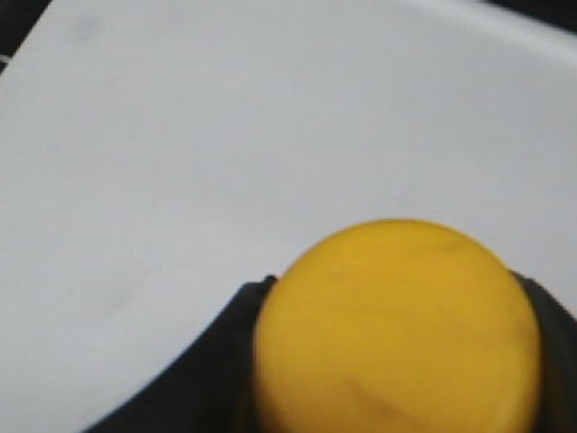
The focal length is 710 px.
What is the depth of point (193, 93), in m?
0.238
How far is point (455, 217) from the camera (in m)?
0.236
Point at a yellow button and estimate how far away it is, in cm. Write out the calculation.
Location: (397, 342)
Endpoints: (255, 372), (538, 372)
Size in the image = 538 - 255 = 283 px
Actual size ~ 3.7 cm
Depth = focal length * actual size / size in the image = 710 * 3.7 / 283 = 9.3 cm
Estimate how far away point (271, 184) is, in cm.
22.9
